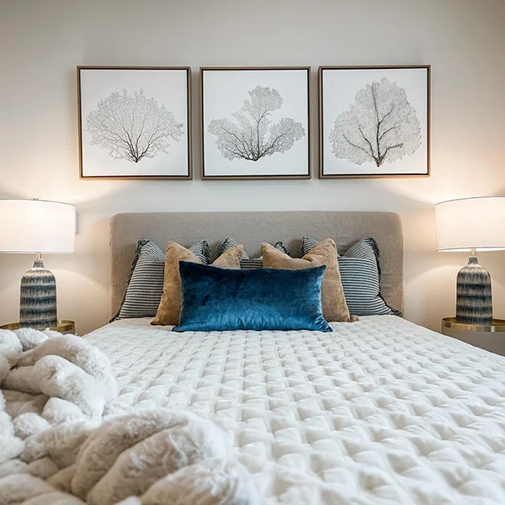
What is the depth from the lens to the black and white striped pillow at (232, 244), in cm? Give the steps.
Edges: (216, 251), (247, 254)
Real size across the line of sight ≈ 18.6 cm
Size in the image = sqrt((247 - 216)^2 + (254 - 251)^2) = 31 px
Focal length ≈ 400 px
Distance = focal length * real size / size in the image = 400 * 18.6 / 31 = 240.0 cm
